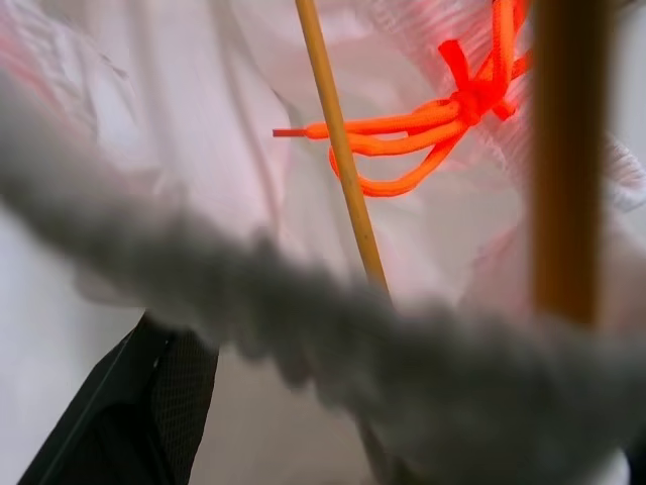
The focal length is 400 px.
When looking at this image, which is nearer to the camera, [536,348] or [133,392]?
[133,392]

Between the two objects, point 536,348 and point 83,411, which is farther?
point 536,348

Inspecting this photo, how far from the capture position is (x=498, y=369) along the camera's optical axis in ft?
0.288

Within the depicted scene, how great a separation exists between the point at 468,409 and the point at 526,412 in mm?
11

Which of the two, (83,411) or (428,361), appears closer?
(83,411)

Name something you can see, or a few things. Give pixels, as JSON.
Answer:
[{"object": "wire hanger", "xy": [339, 140]}, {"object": "orange drawstring", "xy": [424, 126]}]

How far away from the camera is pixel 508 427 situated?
0.248 feet

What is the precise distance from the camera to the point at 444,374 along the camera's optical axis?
0.086 m

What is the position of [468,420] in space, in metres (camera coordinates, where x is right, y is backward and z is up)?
(0.030, -0.078, -0.036)

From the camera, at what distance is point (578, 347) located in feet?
0.305

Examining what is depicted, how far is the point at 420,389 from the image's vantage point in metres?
0.085

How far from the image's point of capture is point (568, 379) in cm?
8.5

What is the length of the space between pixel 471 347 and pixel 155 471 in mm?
69

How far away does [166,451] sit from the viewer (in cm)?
6.6

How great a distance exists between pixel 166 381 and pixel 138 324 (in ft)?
0.038

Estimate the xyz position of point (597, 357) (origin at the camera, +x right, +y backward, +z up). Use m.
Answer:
(0.061, -0.086, -0.025)

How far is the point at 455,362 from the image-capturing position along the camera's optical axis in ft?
0.289
